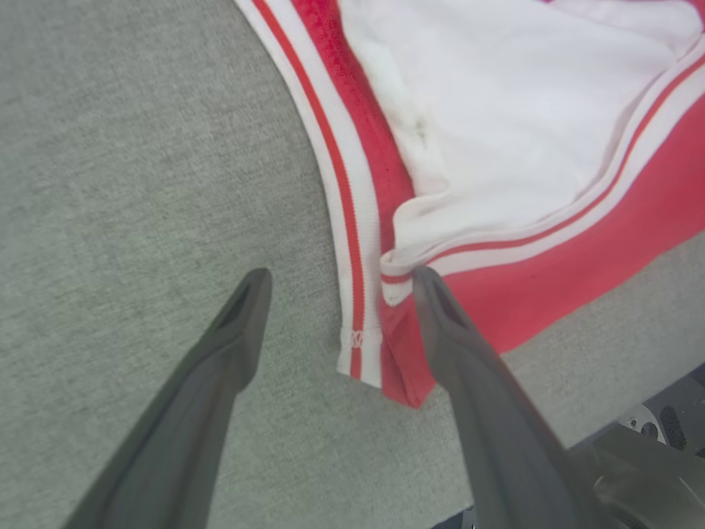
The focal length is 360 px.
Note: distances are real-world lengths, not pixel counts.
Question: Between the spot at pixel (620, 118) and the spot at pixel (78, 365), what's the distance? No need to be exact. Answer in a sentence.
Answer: The Euclidean distance from the spot at pixel (620, 118) to the spot at pixel (78, 365) measures 211 millimetres.

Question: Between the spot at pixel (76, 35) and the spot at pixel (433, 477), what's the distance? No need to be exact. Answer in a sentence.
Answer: The Euclidean distance from the spot at pixel (76, 35) to the spot at pixel (433, 477) measures 204 millimetres.

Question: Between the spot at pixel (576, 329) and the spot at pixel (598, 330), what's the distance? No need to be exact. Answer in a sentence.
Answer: The Euclidean distance from the spot at pixel (576, 329) to the spot at pixel (598, 330) measures 12 millimetres.

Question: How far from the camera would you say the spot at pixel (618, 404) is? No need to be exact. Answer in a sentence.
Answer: The camera depth at the spot at pixel (618, 404) is 158 millimetres.

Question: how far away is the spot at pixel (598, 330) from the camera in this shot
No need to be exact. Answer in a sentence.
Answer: The distance between the lens and the spot at pixel (598, 330) is 150 millimetres.

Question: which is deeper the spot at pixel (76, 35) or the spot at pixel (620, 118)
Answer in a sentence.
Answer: As for the spot at pixel (76, 35) and the spot at pixel (620, 118), the farther away is the spot at pixel (620, 118).

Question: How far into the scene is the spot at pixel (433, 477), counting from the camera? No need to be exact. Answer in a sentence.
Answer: The distance from the camera to the spot at pixel (433, 477) is 144 millimetres.

